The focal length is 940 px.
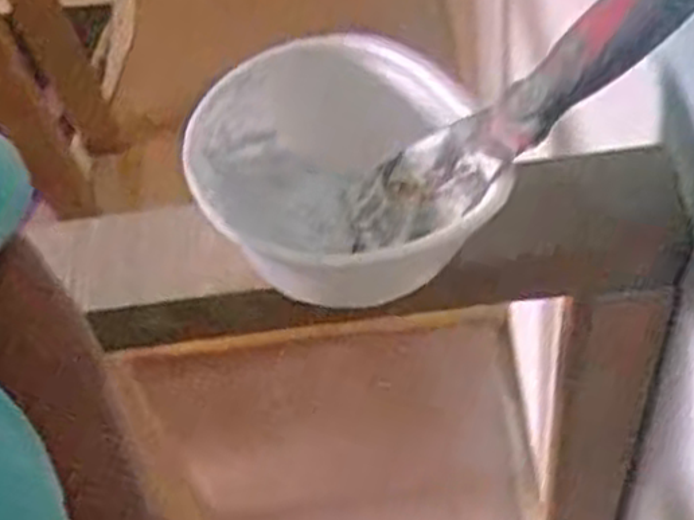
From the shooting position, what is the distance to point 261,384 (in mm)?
1524

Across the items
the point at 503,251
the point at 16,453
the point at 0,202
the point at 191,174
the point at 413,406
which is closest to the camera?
the point at 16,453

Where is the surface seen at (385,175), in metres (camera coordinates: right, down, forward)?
(0.019, -0.039, 0.445)

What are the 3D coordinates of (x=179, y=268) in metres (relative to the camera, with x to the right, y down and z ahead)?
(-0.079, 0.005, 0.459)

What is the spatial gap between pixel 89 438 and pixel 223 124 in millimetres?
182

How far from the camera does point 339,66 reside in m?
0.46

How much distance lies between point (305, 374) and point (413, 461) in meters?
0.22

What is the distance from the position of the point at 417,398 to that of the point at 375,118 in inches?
39.66

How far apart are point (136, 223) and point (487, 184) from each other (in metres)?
0.18

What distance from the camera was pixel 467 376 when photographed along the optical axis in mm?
1407

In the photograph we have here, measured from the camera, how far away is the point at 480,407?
1392mm

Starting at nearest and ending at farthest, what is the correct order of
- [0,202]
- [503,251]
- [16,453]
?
[16,453], [0,202], [503,251]

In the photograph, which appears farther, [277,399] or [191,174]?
[277,399]

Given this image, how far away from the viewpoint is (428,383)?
1.44 meters

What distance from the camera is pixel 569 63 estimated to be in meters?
0.38

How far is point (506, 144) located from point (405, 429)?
108.2 centimetres

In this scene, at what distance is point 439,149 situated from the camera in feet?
1.39

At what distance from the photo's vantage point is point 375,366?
4.824 feet

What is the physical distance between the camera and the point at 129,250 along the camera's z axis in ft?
1.54

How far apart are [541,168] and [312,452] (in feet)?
3.48

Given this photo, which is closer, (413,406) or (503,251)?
(503,251)

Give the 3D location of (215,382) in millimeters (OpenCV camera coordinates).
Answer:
(-211, 200, 1540)

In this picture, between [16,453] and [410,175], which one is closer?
[16,453]
